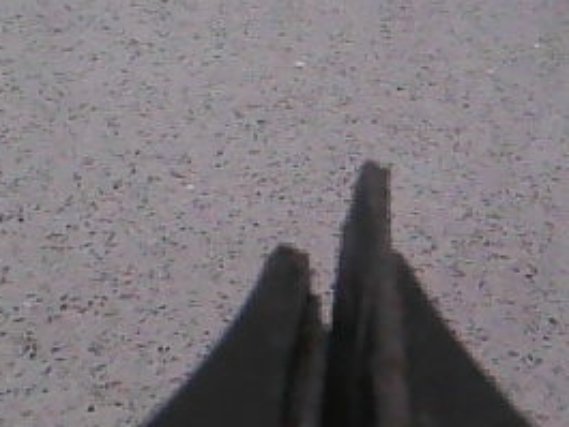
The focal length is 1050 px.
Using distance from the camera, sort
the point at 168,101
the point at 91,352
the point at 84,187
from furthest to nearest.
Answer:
the point at 168,101
the point at 84,187
the point at 91,352

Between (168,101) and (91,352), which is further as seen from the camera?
(168,101)

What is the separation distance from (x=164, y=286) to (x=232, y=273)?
0.080 feet

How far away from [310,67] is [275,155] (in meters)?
0.070

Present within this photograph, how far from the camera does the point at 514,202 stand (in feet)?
1.385

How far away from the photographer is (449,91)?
480mm

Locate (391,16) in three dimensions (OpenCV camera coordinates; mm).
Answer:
(55, -100, 527)

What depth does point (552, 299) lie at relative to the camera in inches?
15.10

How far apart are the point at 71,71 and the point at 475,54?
0.192 metres

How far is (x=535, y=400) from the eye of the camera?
0.348 meters

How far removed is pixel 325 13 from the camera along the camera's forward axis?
0.522m

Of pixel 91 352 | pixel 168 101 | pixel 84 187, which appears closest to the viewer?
pixel 91 352

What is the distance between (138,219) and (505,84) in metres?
0.195

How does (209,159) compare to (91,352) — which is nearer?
(91,352)

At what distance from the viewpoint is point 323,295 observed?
0.375 m

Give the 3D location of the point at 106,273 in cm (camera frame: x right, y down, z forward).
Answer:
(-6.1, 2.0, 37.2)

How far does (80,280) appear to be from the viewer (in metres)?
0.369

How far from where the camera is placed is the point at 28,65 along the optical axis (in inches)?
18.16

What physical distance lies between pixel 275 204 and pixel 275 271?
0.948 ft

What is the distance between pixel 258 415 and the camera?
0.279ft

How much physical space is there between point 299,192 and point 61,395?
0.126 meters

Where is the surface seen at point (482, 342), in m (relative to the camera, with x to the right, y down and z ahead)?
(0.067, 0.044, 0.364)
